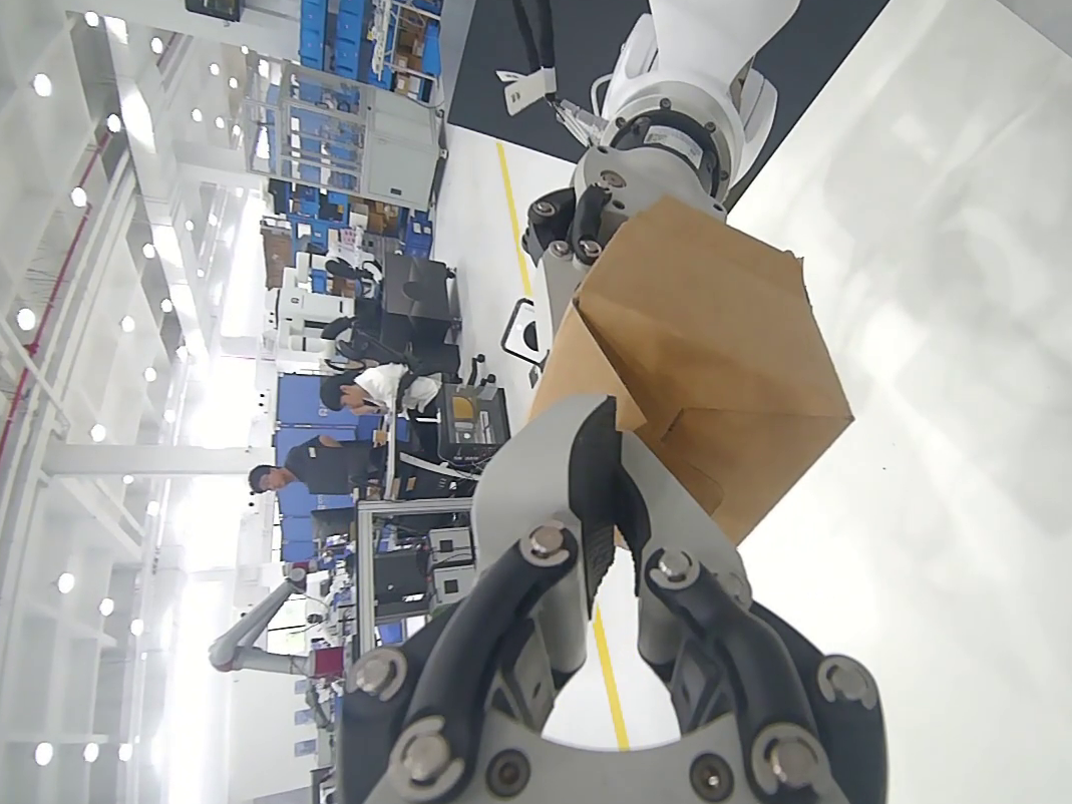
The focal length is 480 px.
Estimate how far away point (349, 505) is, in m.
3.356
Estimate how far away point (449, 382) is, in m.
3.368
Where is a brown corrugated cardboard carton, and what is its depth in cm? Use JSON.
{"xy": [693, 322], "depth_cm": 14.0}
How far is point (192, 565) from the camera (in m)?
5.309
